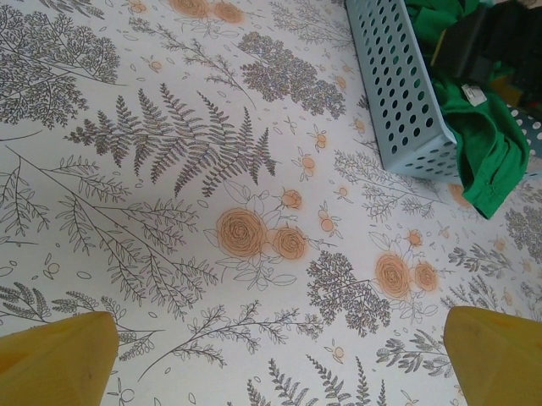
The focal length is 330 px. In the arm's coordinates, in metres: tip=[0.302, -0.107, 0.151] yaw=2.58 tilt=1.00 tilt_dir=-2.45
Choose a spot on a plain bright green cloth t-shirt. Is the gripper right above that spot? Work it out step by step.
Plain bright green cloth t-shirt: pixel (492, 143)
Spot straight below the gripper: (183, 349)
Gap right in the picture ~ 0.221 m
Gap up in the picture ~ 0.159 m
Picture right, in the arm's axes = (cos(yaw), sin(yaw)) = (cos(2.58), sin(2.58)) = (-0.846, 0.533)
Picture up, in the arm's axes = (-sin(yaw), cos(yaw)) = (-0.533, -0.846)
Move = gap right * picture right + gap up * picture up = 0.221 * (-0.846, 0.533) + 0.159 * (-0.533, -0.846) = (-0.272, -0.017) m
Goal = tip + move = (0.302, -0.107) + (-0.272, -0.017) = (0.030, -0.124) m
Length of the move = sqrt((-0.272)**2 + (-0.017)**2) = 0.273 m
Lined up (within 0.02 m)? 0.273 >= 0.02, so no
